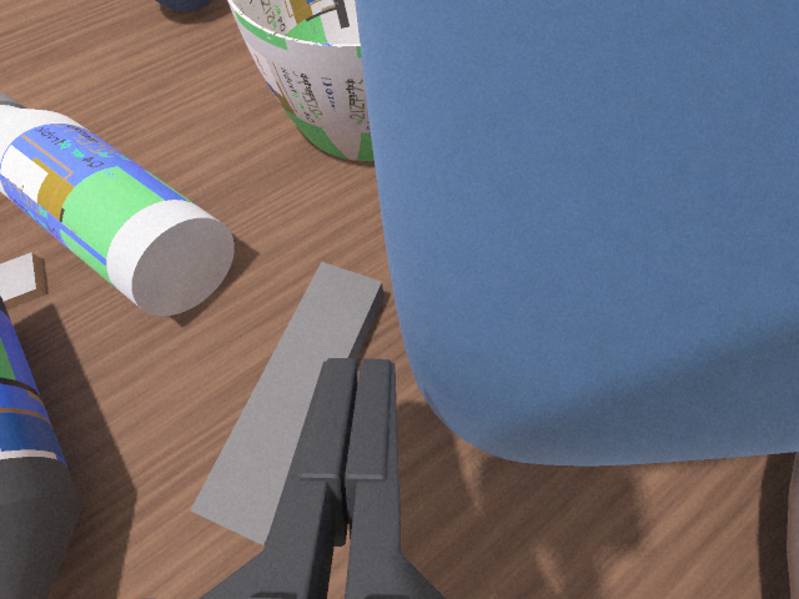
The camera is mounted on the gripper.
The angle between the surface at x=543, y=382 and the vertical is 1°.
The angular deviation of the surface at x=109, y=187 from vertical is 80°.
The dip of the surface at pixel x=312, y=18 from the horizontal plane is 77°.
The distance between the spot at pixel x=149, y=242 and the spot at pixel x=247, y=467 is 3.5 in.
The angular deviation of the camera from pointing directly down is 25°.
